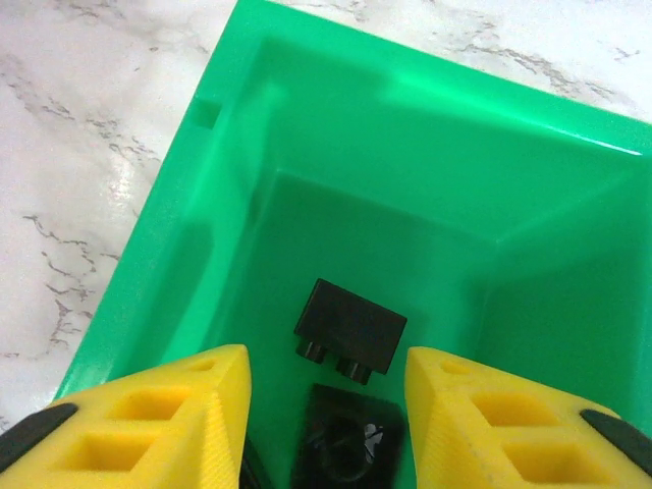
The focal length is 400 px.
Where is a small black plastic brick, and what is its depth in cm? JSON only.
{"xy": [350, 331], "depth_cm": 12.5}
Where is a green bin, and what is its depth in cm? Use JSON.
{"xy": [183, 235], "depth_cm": 8.5}
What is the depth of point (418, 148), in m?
0.12
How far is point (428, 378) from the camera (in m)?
0.07
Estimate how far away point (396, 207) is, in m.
0.16
